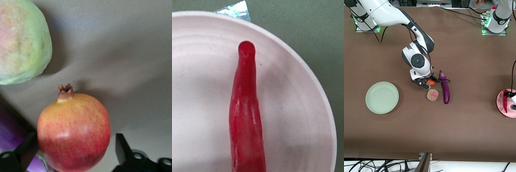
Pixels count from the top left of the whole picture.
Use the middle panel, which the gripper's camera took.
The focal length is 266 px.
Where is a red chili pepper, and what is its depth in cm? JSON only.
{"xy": [250, 158], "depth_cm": 17.8}
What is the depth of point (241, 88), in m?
0.169
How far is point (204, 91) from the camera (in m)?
0.200
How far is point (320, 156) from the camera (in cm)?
19.2
